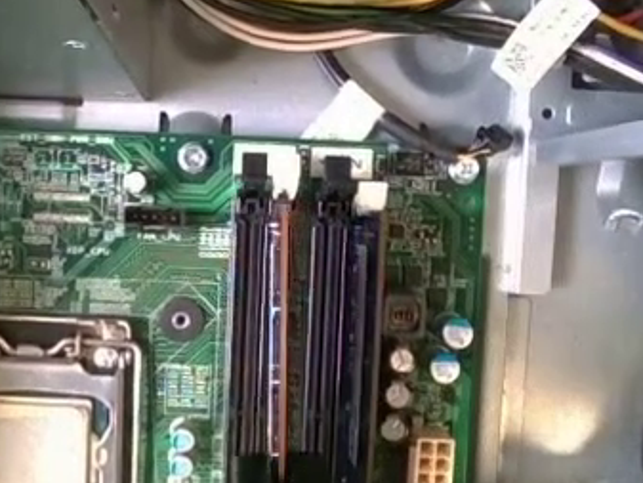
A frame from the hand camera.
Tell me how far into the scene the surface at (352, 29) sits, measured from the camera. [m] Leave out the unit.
0.203
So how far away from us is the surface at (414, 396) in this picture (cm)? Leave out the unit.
20.6
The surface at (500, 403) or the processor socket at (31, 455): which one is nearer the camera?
processor socket at (31, 455)
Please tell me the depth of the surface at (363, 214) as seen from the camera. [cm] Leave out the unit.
18.9
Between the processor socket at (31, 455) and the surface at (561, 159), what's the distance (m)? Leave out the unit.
0.158
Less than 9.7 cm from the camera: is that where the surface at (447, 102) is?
No
